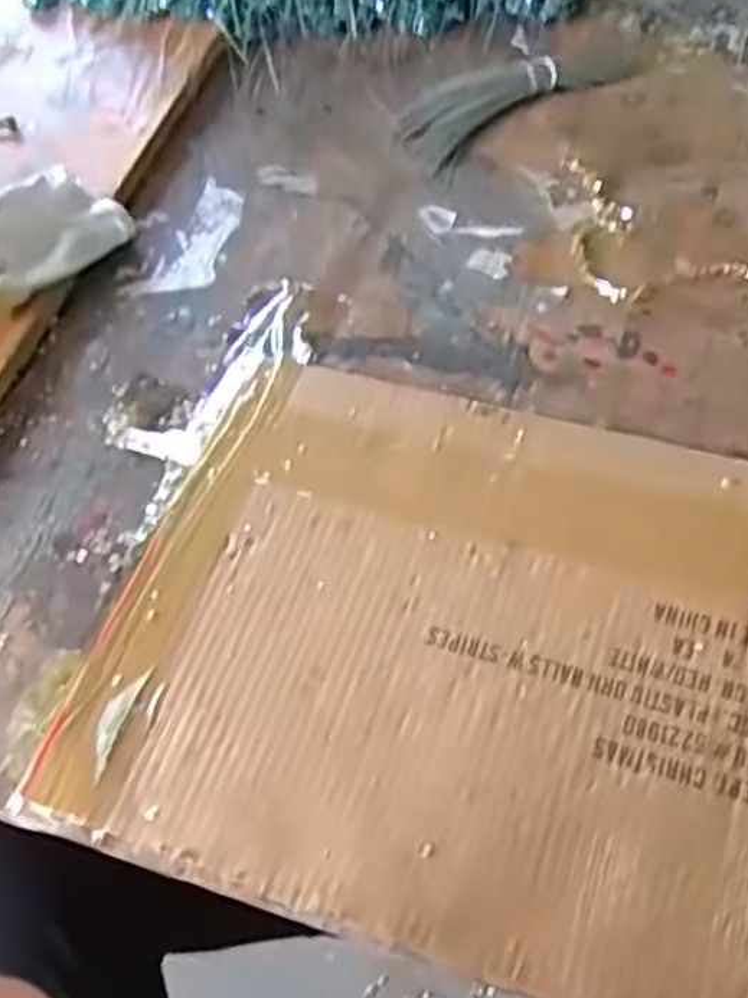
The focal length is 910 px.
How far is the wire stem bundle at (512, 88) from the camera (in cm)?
66.8
